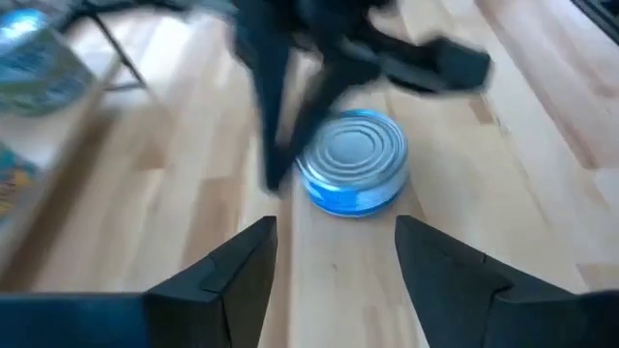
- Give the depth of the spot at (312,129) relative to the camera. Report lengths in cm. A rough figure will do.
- 16 cm
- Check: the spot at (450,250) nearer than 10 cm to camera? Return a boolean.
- true
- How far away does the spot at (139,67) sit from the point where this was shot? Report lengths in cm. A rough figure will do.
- 43 cm
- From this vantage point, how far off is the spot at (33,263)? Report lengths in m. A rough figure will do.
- 0.26 m
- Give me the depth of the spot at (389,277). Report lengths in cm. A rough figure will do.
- 21 cm
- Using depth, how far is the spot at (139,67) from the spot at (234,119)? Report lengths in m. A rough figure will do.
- 0.20 m
